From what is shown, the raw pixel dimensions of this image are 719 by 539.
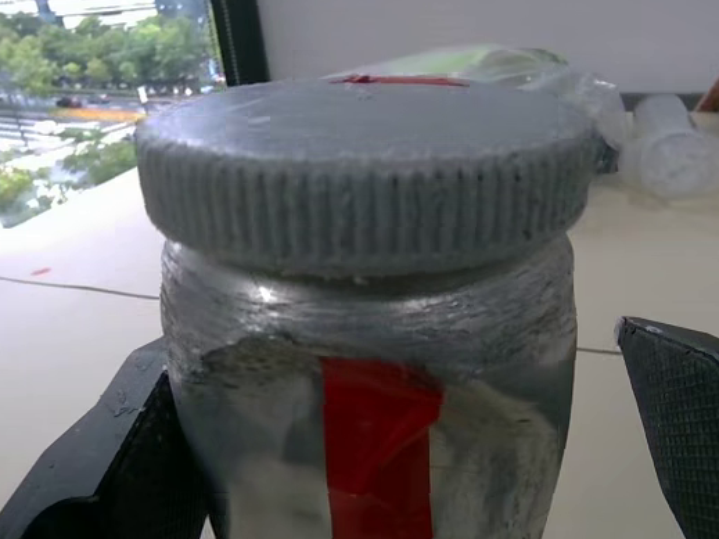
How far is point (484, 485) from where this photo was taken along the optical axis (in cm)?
6.3

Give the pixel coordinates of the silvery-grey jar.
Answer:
(366,417)

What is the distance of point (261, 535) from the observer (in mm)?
69

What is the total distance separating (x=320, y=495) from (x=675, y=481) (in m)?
0.052

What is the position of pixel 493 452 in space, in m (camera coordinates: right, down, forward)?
(0.016, 0.021, 0.062)

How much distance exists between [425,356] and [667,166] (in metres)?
0.313

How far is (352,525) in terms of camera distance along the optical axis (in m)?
0.063

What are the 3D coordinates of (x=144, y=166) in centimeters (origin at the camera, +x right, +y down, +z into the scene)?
(-2.3, -1.1, 5.9)

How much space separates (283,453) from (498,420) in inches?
0.97

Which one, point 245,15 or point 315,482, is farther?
point 245,15

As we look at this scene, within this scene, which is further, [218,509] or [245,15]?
[245,15]

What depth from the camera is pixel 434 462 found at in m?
0.060

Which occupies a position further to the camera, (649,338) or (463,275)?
(649,338)

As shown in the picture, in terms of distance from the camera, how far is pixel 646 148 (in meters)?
0.312

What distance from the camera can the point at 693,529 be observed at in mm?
70

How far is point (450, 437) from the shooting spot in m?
0.059

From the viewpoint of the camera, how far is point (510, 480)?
0.210 feet

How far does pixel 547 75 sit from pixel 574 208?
0.350 m
